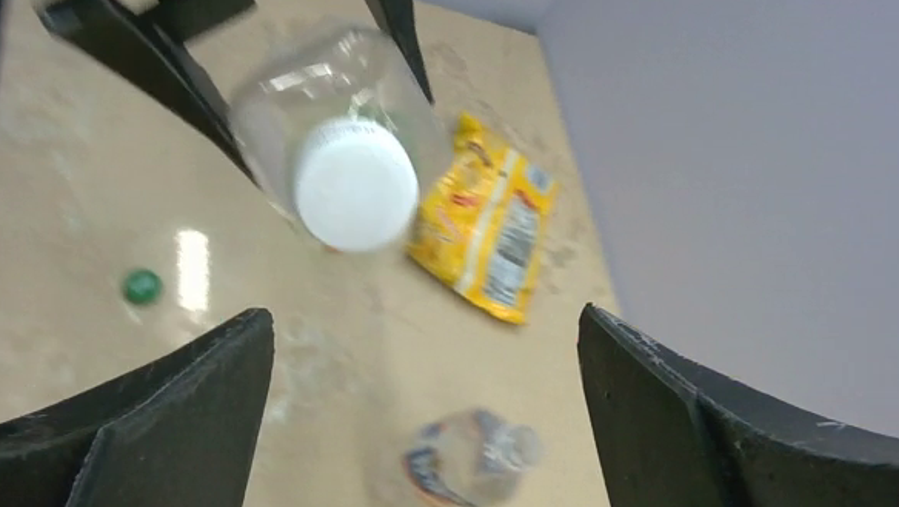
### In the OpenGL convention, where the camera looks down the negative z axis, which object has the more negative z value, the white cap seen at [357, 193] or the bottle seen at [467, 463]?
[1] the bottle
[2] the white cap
[1] the bottle

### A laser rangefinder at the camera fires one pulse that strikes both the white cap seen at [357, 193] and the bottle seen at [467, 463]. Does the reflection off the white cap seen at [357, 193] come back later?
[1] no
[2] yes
[1] no

